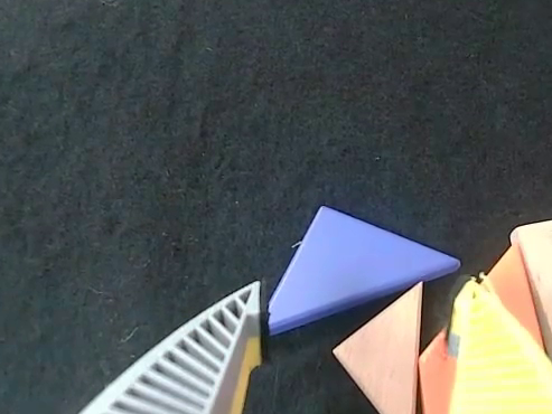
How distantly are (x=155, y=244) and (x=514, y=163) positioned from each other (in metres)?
0.13

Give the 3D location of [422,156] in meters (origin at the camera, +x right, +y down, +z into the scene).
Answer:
(0.054, -0.019, 0.183)

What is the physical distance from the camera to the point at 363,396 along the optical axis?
0.500ft

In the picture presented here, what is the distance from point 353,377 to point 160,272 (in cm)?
7.7

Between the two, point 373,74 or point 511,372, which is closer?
point 511,372

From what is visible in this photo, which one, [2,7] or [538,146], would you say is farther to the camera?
[2,7]

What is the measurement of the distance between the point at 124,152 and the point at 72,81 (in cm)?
4.9

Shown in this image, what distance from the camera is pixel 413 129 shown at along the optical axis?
0.19m

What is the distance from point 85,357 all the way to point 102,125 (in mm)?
95

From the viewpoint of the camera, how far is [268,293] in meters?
0.17

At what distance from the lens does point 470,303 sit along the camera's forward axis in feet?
0.38

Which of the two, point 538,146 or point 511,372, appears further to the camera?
point 538,146

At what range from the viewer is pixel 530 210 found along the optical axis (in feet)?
0.55

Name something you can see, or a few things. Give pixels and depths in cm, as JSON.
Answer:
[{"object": "violet-blue triangle", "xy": [349, 271], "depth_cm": 16.5}, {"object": "tan triangle", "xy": [389, 360], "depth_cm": 14.0}]

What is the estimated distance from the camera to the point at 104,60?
232mm

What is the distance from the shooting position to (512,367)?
91 millimetres

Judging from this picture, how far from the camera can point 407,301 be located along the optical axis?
147 millimetres

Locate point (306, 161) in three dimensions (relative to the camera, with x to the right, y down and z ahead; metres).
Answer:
(0.011, -0.017, 0.191)
